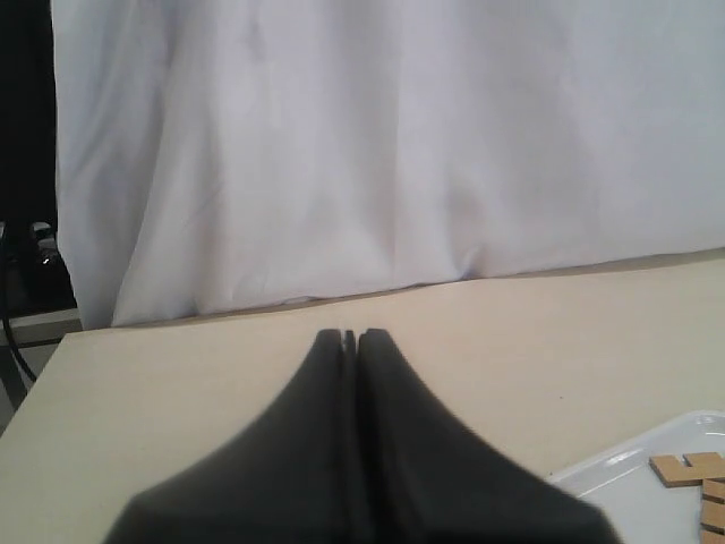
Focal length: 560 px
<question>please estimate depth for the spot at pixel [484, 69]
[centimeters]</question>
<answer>Maybe 65 centimeters.</answer>
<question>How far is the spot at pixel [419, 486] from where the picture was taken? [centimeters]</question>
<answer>6 centimeters, roughly.</answer>
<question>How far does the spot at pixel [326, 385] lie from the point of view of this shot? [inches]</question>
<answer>3 inches, roughly.</answer>
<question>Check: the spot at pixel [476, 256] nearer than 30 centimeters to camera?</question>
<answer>Nope</answer>
